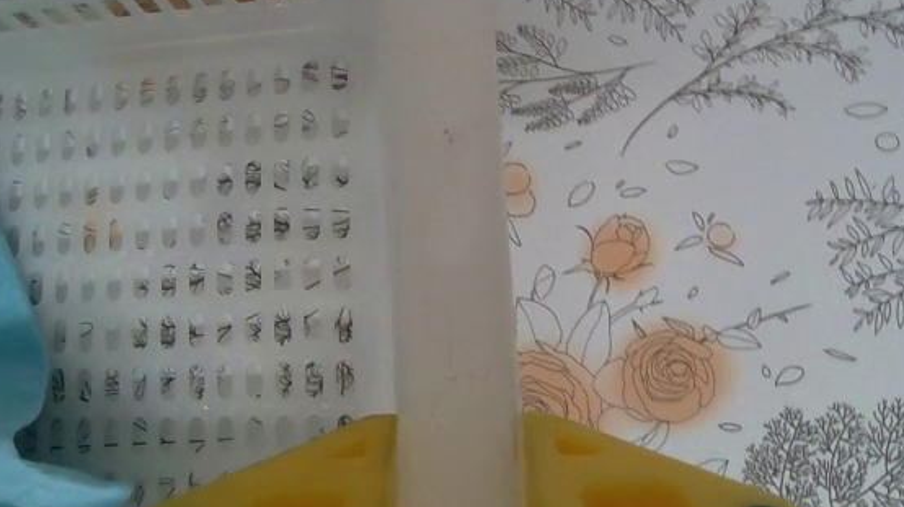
How far ahead of the fingertips, in the direction they point, is the white basket @ (x=217, y=229)? Give it in cm. A rough figure will do. Digits only. Answer: 11
Give the horizontal offset in the image from the fingertips to the white basket @ (x=217, y=229). Give it in cm. A rough figure will do. Digits only. Count right as positive. Answer: -8
